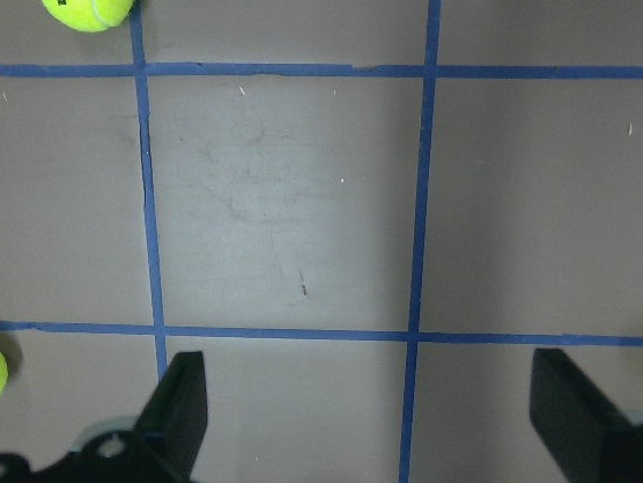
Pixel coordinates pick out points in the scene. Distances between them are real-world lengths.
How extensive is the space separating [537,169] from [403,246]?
0.428 feet

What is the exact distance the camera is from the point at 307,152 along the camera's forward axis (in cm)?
45.9

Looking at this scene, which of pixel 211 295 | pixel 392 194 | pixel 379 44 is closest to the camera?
pixel 379 44

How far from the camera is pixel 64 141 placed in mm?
466

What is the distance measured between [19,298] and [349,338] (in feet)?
1.028

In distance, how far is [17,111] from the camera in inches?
18.12

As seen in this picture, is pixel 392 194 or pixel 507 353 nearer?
pixel 392 194

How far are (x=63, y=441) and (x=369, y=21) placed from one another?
50.3 centimetres

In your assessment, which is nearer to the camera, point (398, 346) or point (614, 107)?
point (614, 107)

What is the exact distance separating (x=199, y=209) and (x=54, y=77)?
16.0cm

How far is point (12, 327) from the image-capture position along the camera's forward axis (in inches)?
20.56

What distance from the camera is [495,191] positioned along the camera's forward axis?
0.462 meters

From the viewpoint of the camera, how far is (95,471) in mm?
93

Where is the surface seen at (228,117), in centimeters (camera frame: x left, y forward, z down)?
(7.8, 45.4, -10.4)

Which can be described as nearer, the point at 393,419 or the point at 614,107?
the point at 614,107

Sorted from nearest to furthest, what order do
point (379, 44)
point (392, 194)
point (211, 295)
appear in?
point (379, 44), point (392, 194), point (211, 295)

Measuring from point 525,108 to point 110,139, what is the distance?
0.350 metres

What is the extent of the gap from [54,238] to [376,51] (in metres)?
0.328

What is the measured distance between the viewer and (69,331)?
1.709ft

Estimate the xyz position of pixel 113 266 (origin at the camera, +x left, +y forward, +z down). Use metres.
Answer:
(0.190, 0.499, 0.023)

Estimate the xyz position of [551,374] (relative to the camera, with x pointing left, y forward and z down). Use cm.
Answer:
(-5.6, 13.1, 3.2)

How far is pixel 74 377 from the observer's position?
0.536 meters

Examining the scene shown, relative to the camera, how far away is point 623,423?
10.8 cm
